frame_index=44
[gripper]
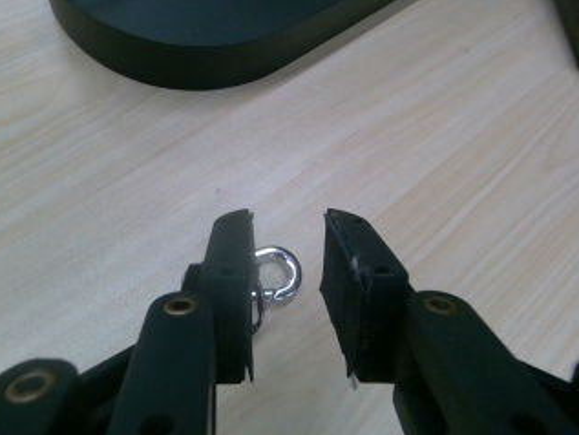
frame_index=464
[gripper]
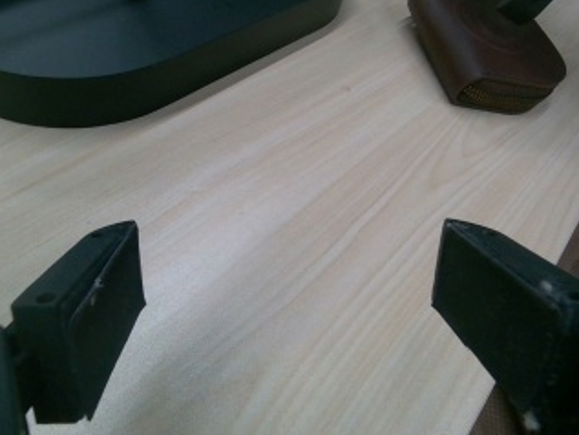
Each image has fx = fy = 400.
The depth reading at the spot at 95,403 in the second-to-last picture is 6.1 centimetres.
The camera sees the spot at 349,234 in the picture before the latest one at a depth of 9.2 centimetres.
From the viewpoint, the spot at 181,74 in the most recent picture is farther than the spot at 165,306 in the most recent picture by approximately 4.9 centimetres.
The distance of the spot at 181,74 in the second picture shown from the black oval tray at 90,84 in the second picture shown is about 4.8 centimetres.
